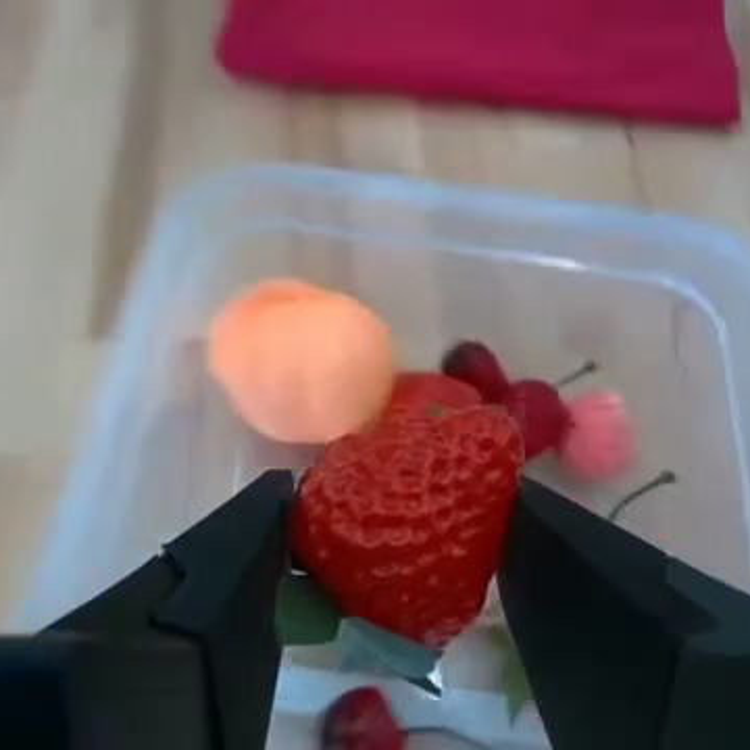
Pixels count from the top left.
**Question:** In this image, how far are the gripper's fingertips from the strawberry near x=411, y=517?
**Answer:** Approx. 16 millimetres.

